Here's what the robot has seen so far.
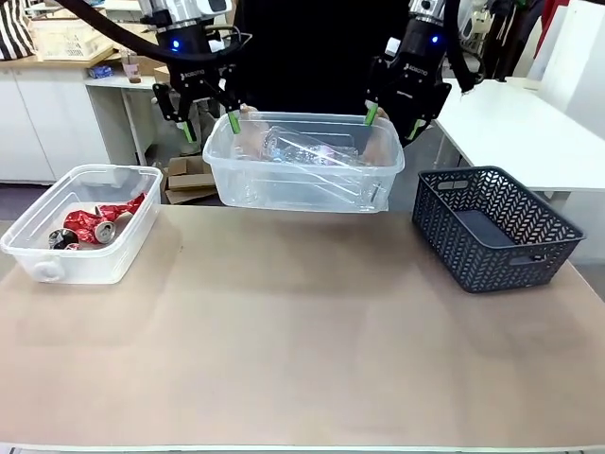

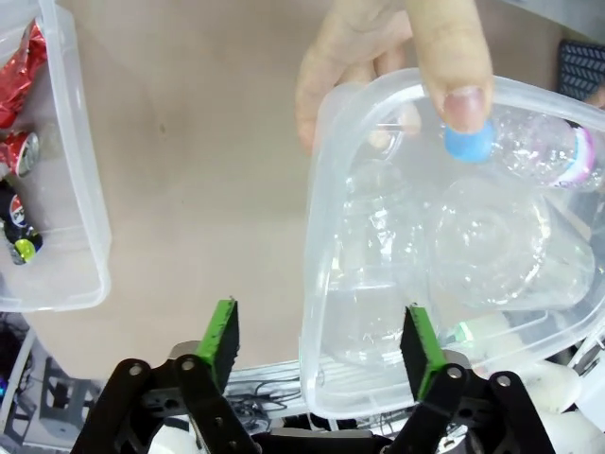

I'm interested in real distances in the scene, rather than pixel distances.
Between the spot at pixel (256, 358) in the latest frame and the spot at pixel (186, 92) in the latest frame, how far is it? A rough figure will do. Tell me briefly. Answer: I'd say 45 cm.
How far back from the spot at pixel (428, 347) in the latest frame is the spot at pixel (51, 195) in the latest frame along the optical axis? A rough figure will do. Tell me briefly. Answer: It's 24 cm farther away.
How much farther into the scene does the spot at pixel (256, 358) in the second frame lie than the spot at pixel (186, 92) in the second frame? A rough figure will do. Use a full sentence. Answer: The spot at pixel (256, 358) in the second frame is 24 cm farther back.
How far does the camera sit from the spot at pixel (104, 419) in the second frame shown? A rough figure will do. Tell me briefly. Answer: Estimated at 7 cm.
